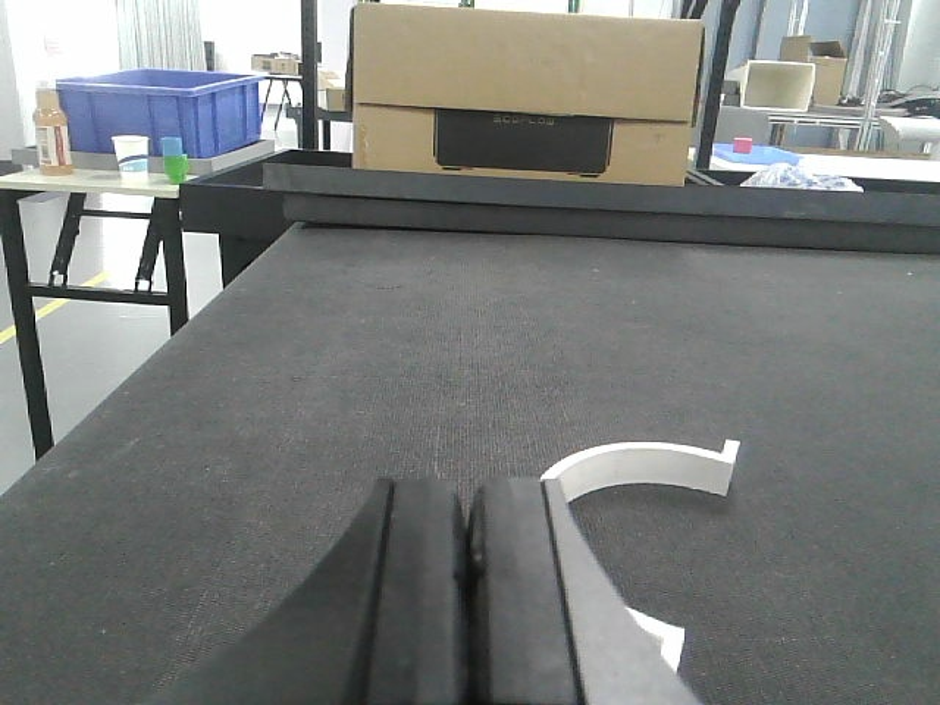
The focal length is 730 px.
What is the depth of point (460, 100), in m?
0.966
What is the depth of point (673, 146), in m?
0.984
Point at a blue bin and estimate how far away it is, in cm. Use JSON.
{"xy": [153, 112], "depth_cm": 148.9}
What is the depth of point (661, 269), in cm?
85.4
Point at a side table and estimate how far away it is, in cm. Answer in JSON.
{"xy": [72, 181], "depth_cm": 141.7}
